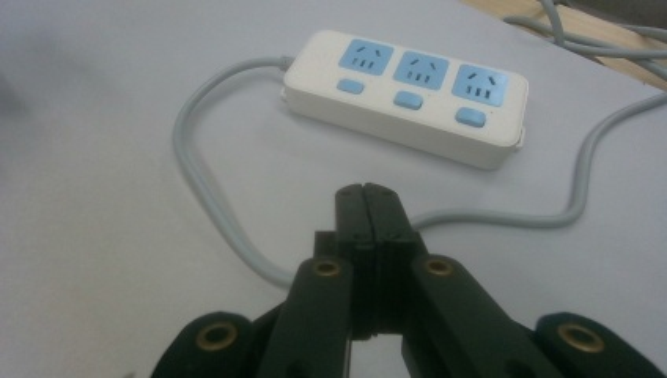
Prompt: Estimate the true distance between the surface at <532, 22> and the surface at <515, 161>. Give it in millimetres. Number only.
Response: 192

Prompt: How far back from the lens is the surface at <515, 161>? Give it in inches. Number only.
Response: 9.5

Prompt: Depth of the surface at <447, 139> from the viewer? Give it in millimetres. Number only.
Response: 226

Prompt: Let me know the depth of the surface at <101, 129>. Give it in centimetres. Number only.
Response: 26.9

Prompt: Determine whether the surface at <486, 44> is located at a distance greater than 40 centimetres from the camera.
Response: No.

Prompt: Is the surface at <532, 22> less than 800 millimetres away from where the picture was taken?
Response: Yes.

